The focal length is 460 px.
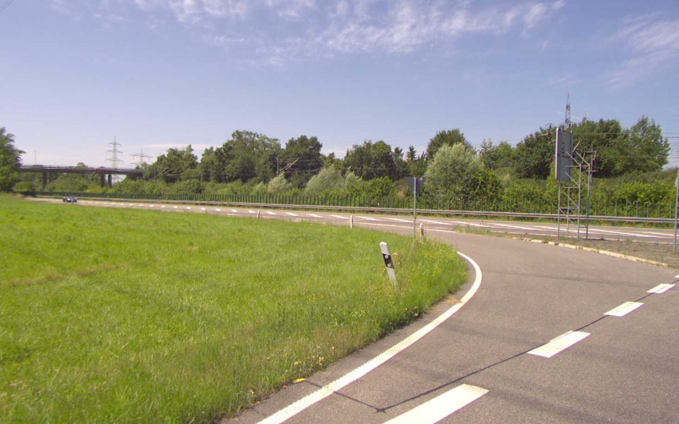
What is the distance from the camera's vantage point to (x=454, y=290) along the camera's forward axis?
9.18 m

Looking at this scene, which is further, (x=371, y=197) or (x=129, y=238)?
(x=371, y=197)

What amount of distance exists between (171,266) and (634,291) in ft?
35.9

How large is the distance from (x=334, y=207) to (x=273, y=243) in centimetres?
3550

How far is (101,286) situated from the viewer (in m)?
9.54

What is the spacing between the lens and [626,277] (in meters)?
11.5

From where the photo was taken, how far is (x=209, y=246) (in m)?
17.6

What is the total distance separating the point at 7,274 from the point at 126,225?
1883cm

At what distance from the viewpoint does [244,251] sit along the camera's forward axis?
1699cm

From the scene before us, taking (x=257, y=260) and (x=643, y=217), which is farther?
(x=643, y=217)

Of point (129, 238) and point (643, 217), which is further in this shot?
point (643, 217)

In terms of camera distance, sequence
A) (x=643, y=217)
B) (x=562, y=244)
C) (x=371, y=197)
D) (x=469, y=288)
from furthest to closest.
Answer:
1. (x=371, y=197)
2. (x=643, y=217)
3. (x=562, y=244)
4. (x=469, y=288)

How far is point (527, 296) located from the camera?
8.90 meters

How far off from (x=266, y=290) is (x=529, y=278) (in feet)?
20.2

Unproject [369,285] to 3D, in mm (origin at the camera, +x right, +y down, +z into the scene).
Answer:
(560, 1386, 9060)

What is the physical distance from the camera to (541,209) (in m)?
43.8

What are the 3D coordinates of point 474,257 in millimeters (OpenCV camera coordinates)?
(4467, 1460, 15879)

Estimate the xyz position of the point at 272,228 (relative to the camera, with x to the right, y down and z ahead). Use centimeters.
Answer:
(-467, 108, 3164)

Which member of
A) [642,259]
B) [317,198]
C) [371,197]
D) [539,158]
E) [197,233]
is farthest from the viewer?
[539,158]

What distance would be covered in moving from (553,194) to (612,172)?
32.0m

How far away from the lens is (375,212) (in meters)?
52.8

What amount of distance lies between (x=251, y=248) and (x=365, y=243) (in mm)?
5460

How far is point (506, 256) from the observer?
53.3 feet
